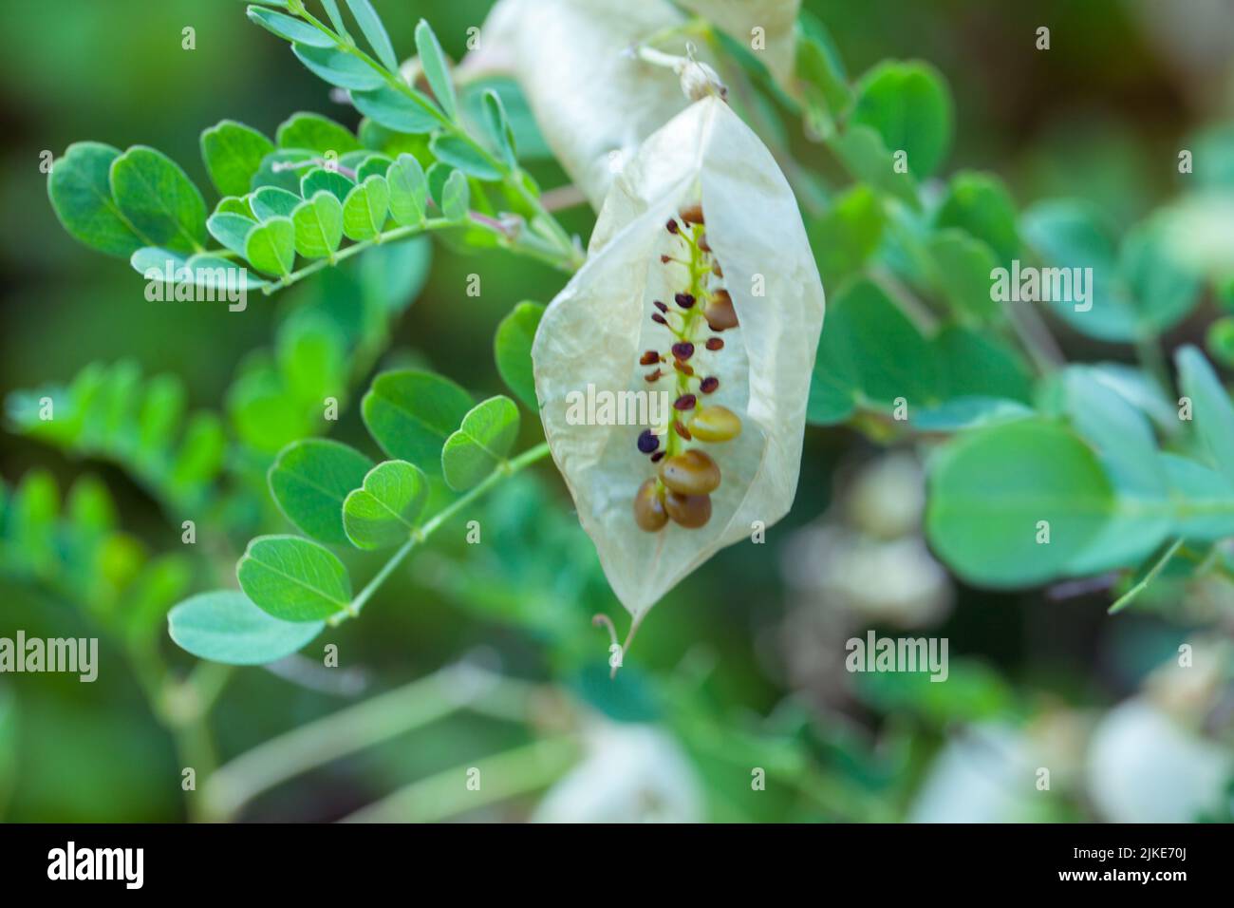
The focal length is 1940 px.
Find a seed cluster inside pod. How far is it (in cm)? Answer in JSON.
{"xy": [689, 382], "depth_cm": 22.1}
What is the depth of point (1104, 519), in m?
0.201
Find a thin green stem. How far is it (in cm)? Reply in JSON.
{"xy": [442, 518], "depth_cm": 23.2}
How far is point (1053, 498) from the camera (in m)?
0.197
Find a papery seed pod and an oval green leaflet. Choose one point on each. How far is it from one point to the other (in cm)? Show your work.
Papery seed pod: at (743, 365), depth ≈ 21.8 cm
Oval green leaflet: at (235, 629), depth ≈ 23.3 cm
Difference in the image plane ≈ 6.7 cm
Depth difference = 23.3 - 21.8 = 1.5 cm
Distance = √(difference in the image plane² + depth difference²) = √(6.7² + 1.5²) = 6.9 cm
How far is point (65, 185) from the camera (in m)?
0.239
